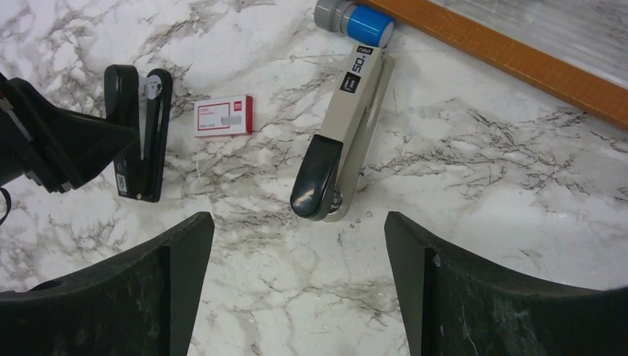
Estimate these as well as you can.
Operator: Measure the straight-line distance from the blue cap at (354,16) to point (412,54). Give it in cm. Digits only.
Robot: 5.8
Operator: Camera distance of point (510,86)? Give it in cm. Digits only.
Robot: 25.5
Operator: Distance from camera: which is greater, point (476,292) or point (412,54)?
Robot: point (412,54)
Operator: From point (592,238), how far is point (383,251)? Give it in cm. Digits only.
Robot: 14.6
Operator: If I'm looking through this camera, how far away is the blue cap at (354,16)? Give it in cm. Digits only.
Robot: 27.7
